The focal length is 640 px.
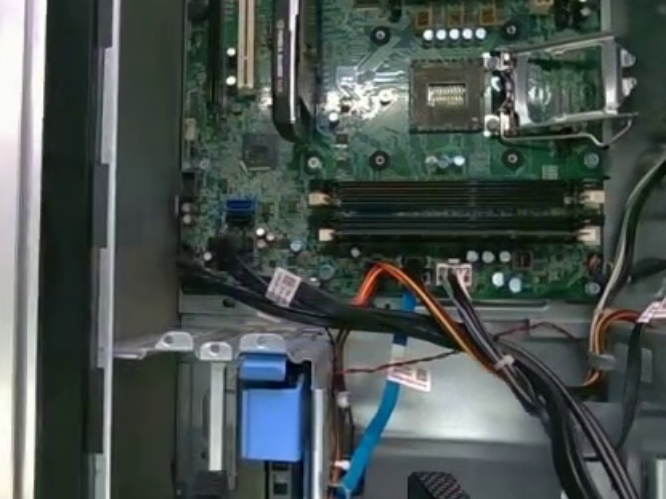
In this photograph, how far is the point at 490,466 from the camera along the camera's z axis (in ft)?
1.268

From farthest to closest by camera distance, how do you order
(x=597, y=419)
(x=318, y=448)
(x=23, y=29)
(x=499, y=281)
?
(x=23, y=29) → (x=499, y=281) → (x=597, y=419) → (x=318, y=448)

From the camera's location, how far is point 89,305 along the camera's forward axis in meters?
0.229

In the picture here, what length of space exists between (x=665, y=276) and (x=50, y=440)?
1.088 feet

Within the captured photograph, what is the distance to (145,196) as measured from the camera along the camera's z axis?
317mm

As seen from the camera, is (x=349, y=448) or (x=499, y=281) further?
(x=499, y=281)

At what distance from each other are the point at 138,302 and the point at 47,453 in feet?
0.298

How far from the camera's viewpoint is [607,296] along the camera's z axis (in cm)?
35.9

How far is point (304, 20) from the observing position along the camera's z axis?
0.324m

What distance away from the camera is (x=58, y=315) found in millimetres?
227

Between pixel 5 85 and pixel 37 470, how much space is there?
0.301 m

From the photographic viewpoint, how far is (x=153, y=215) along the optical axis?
1.080 ft

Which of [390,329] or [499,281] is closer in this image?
[390,329]

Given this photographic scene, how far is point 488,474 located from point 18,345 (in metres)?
0.314

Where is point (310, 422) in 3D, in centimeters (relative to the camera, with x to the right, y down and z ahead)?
(-0.9, 6.8, 24.8)

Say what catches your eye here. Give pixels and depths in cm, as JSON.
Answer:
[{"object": "green circuit board", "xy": [413, 71], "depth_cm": 38.1}]

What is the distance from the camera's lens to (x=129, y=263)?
28.2 cm

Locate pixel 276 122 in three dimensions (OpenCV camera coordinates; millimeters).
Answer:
(-29, -64, 322)
